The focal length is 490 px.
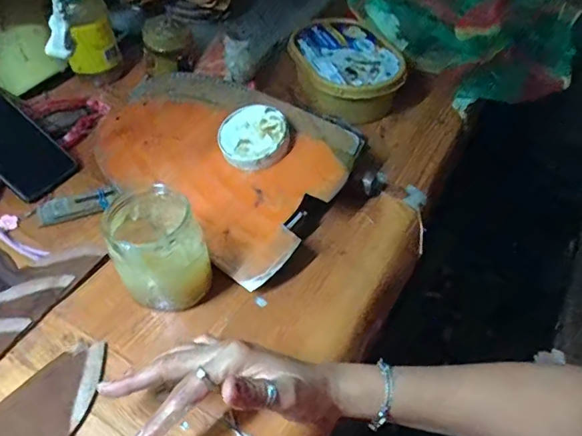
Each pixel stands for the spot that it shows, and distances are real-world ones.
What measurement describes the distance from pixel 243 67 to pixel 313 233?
0.29 m

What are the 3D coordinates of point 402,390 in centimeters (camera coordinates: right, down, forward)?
(8.5, 13.2, 37.2)

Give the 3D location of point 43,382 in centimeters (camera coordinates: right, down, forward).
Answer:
(-20.7, 13.7, 40.7)

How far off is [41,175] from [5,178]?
38mm

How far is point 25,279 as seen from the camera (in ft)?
1.58

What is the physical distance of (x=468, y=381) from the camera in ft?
1.23

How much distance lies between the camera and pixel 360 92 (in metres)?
0.62

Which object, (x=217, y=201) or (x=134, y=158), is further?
(x=134, y=158)

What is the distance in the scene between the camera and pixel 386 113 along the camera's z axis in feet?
2.11

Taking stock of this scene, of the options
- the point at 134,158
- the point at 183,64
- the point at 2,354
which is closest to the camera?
the point at 2,354

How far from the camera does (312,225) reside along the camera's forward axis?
506mm

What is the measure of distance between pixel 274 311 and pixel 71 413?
0.626ft

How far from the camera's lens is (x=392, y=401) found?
371mm

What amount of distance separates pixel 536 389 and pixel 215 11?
69.5 cm

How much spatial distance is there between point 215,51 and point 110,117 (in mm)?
177

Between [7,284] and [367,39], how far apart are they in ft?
1.83

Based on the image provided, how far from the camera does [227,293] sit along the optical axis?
0.47 m

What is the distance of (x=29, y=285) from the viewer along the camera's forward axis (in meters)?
0.47

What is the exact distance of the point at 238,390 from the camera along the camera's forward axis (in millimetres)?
298

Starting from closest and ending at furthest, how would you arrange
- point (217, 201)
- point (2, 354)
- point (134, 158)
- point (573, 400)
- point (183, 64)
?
1. point (573, 400)
2. point (2, 354)
3. point (217, 201)
4. point (134, 158)
5. point (183, 64)

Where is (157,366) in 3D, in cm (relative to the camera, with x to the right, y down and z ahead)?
(-10.0, 11.1, 36.4)

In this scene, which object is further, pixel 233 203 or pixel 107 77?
pixel 107 77
